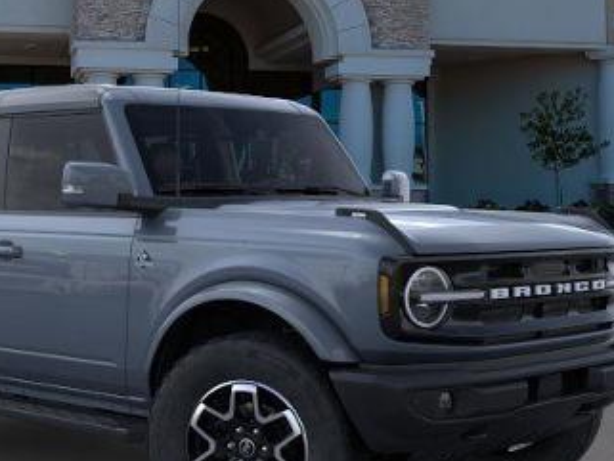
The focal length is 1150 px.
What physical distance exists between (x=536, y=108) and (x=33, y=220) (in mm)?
30600

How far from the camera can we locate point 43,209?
556cm

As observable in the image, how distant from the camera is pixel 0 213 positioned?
5726mm

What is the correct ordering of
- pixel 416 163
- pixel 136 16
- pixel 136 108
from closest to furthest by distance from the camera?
pixel 136 108 < pixel 136 16 < pixel 416 163

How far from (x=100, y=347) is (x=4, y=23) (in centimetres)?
2657

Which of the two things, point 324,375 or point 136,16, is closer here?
point 324,375

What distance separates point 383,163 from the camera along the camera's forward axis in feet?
108

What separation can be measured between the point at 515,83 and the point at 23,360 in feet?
109

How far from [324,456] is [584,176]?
104 ft

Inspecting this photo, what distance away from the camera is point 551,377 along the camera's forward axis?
4.69 metres

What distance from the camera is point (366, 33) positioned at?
30.7 m

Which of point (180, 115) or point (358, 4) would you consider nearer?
point (180, 115)

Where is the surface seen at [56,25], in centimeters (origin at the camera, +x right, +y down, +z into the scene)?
(-669, -547, 3021)

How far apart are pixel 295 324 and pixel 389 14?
27222mm

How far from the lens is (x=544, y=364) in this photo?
470 centimetres

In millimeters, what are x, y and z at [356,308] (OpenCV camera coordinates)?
(186, 295, 4369)

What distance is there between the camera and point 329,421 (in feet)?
14.3

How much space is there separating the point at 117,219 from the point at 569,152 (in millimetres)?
28450

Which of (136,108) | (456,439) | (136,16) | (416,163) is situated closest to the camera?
(456,439)

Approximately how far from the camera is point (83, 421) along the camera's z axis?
5137 mm

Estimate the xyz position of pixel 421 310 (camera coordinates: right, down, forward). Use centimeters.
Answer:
(43, 30, 437)

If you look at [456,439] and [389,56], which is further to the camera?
[389,56]

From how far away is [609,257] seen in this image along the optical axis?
17.4 feet
